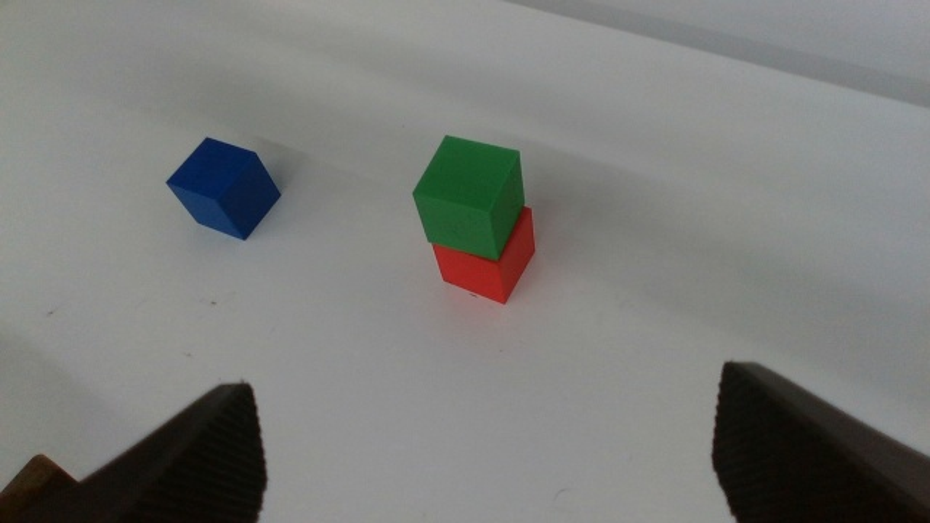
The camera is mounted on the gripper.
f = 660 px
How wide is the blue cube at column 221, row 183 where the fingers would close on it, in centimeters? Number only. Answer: 6.8
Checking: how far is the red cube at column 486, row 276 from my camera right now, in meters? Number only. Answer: 0.425
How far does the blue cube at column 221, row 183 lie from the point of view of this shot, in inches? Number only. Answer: 18.5
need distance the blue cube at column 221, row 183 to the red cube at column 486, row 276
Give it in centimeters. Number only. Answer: 20.2
